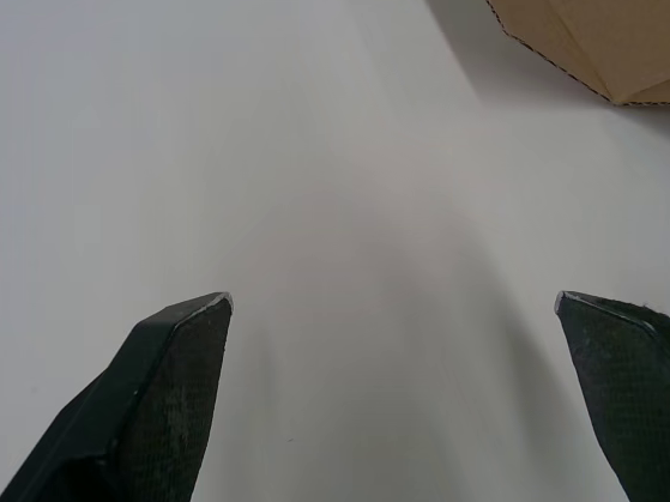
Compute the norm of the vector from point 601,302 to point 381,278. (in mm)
approximately 67 mm
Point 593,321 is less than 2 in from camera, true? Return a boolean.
false
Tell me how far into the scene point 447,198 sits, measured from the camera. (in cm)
approximately 15.6 cm
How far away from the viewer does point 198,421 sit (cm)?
approximately 7.9 cm
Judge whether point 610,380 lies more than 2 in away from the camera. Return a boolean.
true
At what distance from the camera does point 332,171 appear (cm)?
approximately 16.2 cm
